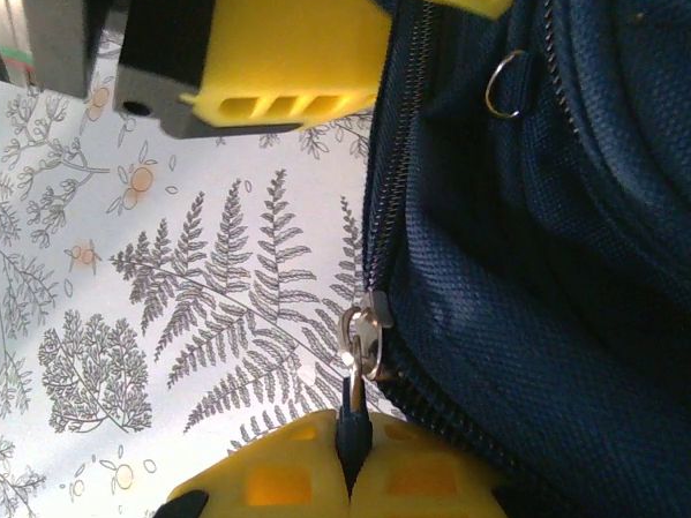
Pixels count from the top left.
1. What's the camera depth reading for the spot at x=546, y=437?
69 millimeters
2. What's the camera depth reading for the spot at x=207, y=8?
93 millimeters
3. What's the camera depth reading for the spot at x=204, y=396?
164 millimeters
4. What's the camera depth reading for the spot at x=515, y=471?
71 millimeters
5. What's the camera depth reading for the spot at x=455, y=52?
108 millimeters
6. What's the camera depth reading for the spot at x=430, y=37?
109 millimeters
